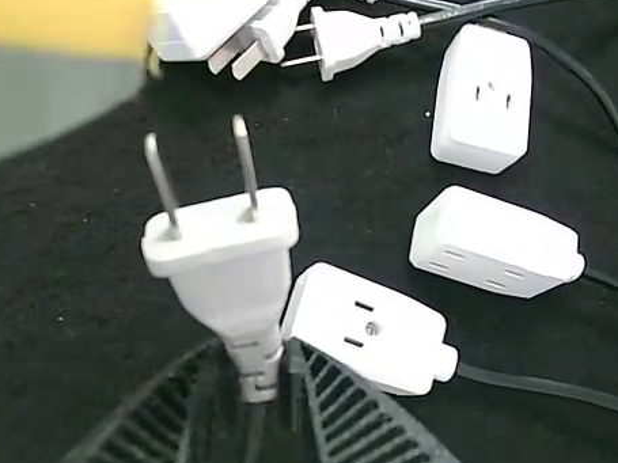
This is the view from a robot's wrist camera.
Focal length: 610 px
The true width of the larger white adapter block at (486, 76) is 1.3 inches.
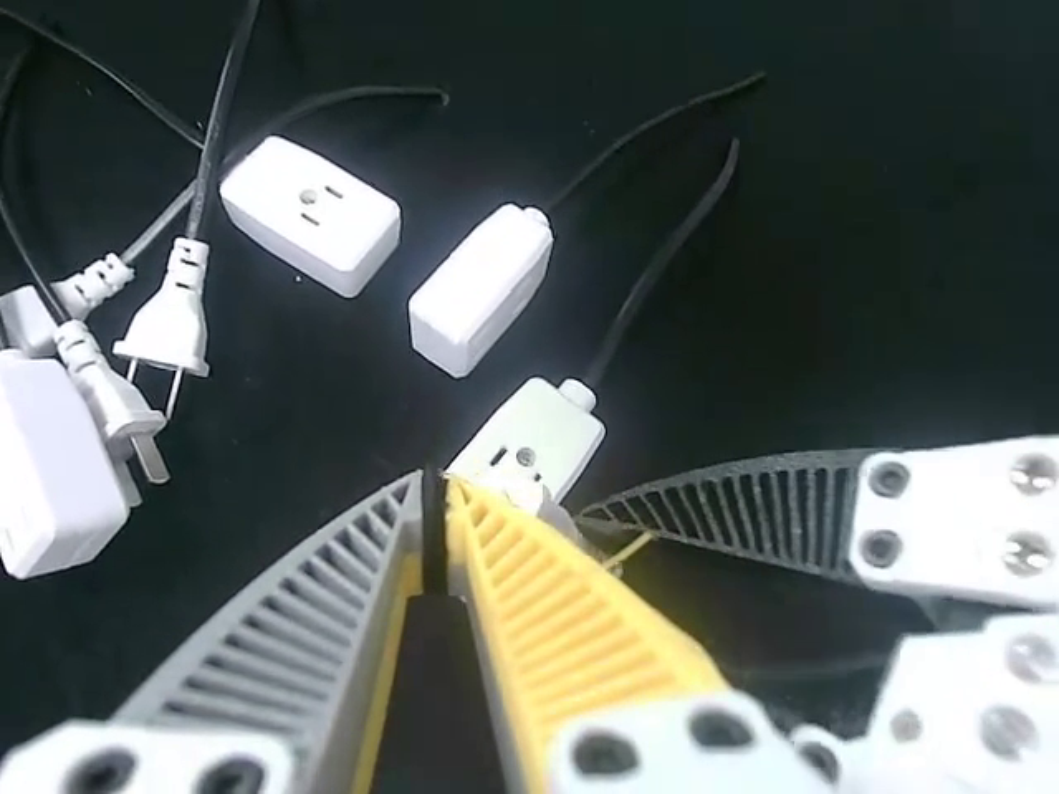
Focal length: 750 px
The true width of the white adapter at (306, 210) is 1.3 inches.
